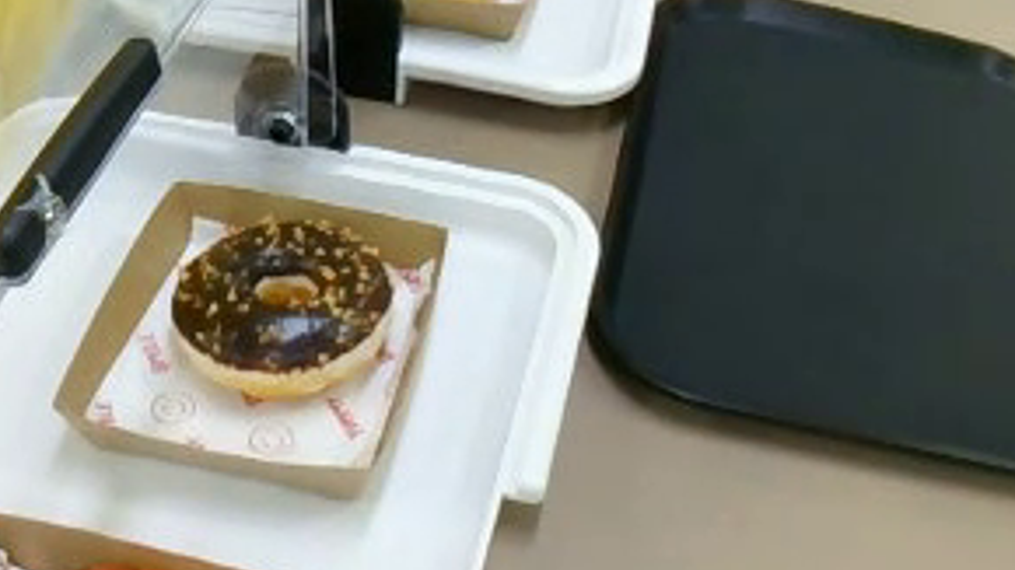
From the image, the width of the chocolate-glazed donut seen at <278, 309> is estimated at 9.0 cm.
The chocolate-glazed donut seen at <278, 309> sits 53.0 cm from the camera.
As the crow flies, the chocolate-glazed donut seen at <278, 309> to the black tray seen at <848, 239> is 29.4 cm.
